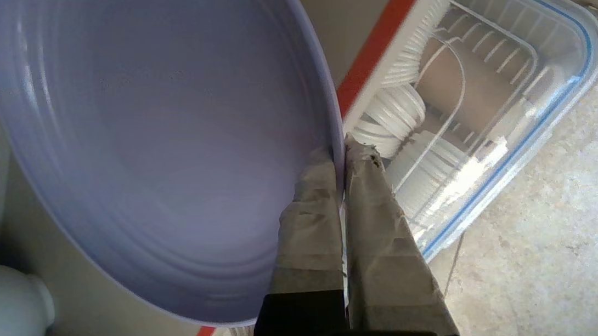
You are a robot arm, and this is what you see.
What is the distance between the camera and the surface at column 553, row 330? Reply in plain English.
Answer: 55.8 centimetres or so.
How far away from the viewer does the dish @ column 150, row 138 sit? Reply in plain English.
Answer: The camera is 18.5 centimetres from the dish @ column 150, row 138.
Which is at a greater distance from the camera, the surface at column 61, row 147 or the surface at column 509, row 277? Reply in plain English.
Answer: That would be the surface at column 509, row 277.
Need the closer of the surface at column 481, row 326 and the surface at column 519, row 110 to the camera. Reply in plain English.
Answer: Should be the surface at column 519, row 110.
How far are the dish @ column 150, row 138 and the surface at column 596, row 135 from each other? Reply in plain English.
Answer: About 59.7 centimetres apart.
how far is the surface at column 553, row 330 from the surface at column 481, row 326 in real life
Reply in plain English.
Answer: I'd say 11.1 centimetres.
